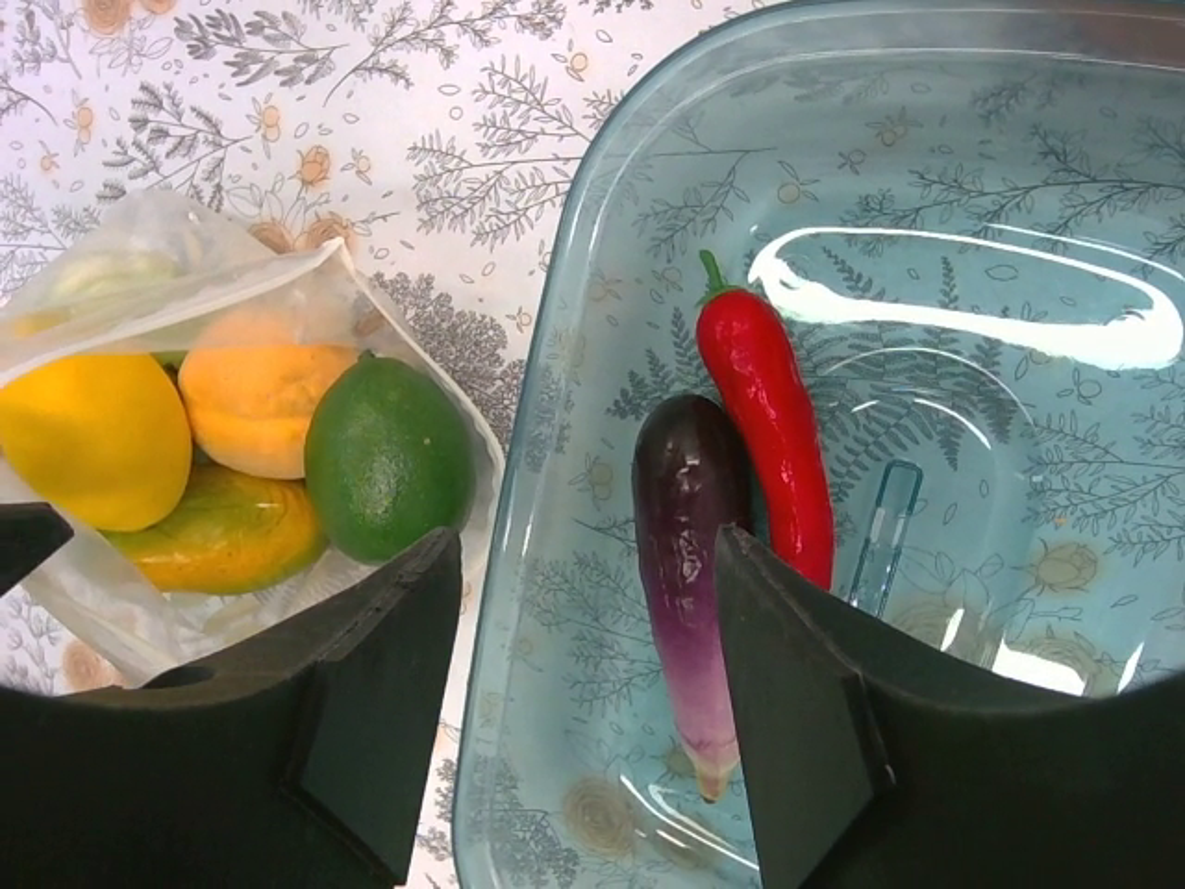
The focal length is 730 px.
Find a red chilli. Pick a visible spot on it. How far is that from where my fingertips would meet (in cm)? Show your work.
Where the fingertips would meet: at (586, 546), depth ≈ 14.9 cm
Red chilli: at (747, 352), depth ≈ 26.3 cm
Forward = object depth - fingertip depth = 26.3 - 14.9 = 11.4 cm
Right of the fingertips ≈ 5.7 cm
Down from the fingertips ≈ -5.5 cm
Distance = sqrt(forward^2 + right^2 + down^2) = sqrt(11.4^2 + 5.7^2 + (-5.5)^2) = 13.9 cm
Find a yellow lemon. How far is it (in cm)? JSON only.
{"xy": [97, 436], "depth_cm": 27.4}
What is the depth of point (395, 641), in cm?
10.0
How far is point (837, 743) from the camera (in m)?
0.074
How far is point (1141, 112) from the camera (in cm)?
24.1
